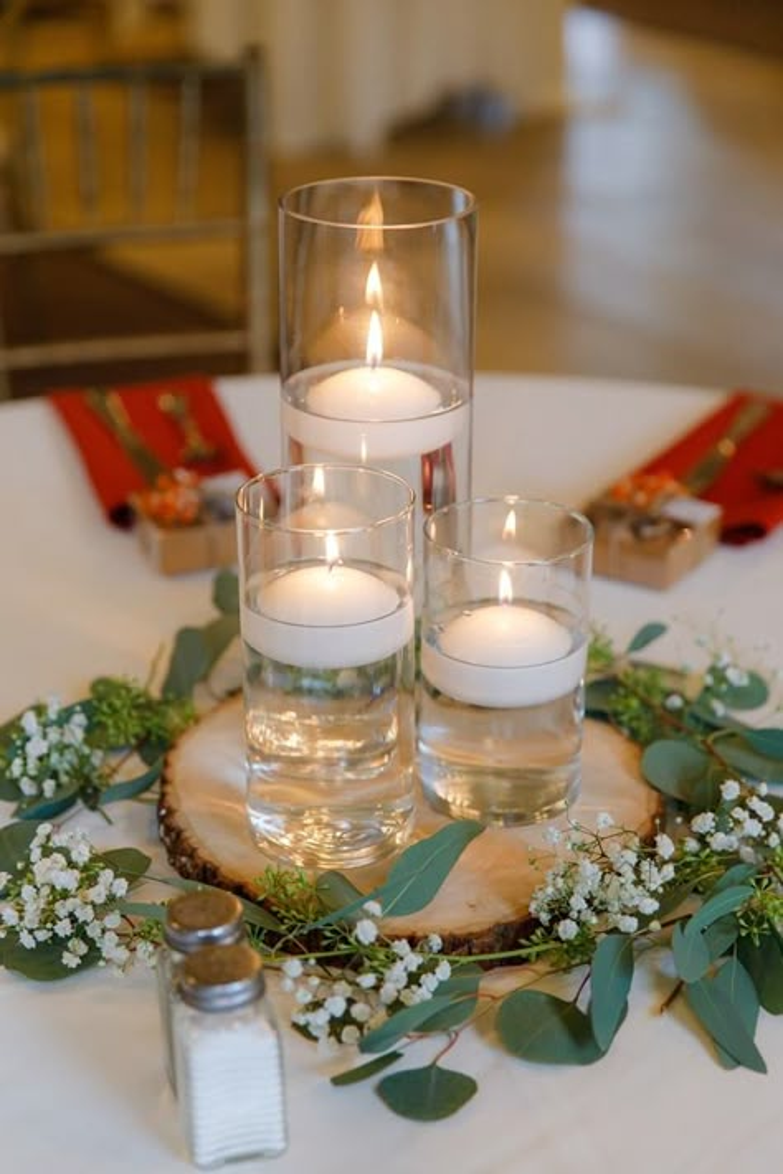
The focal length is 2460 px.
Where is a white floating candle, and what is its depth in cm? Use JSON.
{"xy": [372, 410], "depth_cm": 124.3}
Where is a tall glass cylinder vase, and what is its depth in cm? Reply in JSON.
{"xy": [379, 329], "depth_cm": 126.1}
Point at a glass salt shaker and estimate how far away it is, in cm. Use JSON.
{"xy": [187, 938], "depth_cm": 99.9}
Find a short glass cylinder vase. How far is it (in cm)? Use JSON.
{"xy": [329, 661], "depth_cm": 112.3}
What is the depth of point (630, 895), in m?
1.103
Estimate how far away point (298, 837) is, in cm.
116.3
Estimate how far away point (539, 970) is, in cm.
112.2
